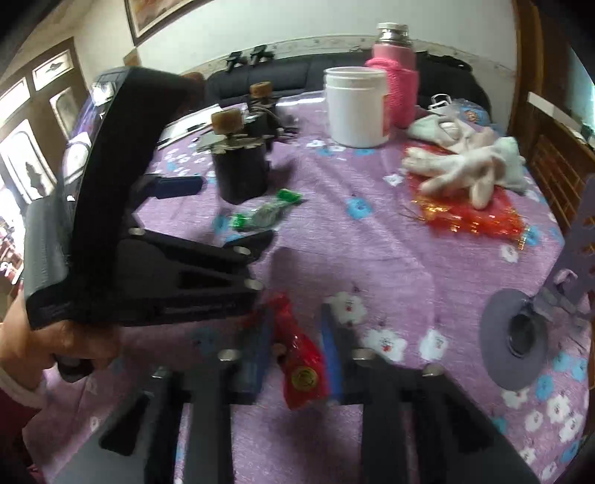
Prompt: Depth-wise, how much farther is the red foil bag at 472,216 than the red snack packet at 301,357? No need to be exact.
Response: The red foil bag at 472,216 sits 46 mm further back.

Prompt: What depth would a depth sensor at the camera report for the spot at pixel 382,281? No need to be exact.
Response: It's roughly 147 mm from the lens.

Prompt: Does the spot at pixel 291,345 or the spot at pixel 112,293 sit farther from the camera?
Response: The more distant is the spot at pixel 291,345.

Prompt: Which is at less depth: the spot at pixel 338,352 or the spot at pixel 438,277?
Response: The spot at pixel 338,352, by the look of it.

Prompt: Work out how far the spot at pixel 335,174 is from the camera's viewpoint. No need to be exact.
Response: That's 209 mm.

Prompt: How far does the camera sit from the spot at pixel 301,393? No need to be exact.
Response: The depth is 99 mm.

